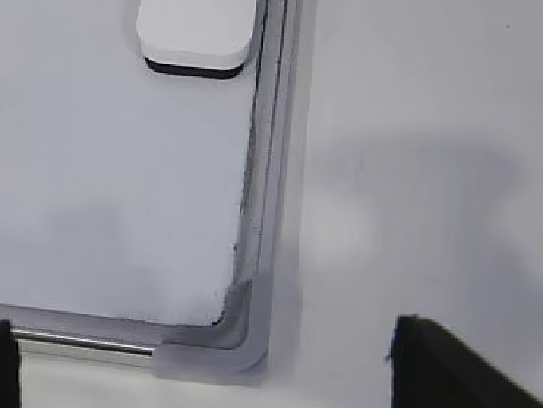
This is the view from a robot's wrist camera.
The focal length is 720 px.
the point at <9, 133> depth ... 13.9 in
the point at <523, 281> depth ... 13.4 in
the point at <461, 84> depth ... 16.0 in
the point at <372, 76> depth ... 15.8 in
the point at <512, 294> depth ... 13.3 in
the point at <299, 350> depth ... 12.2 in
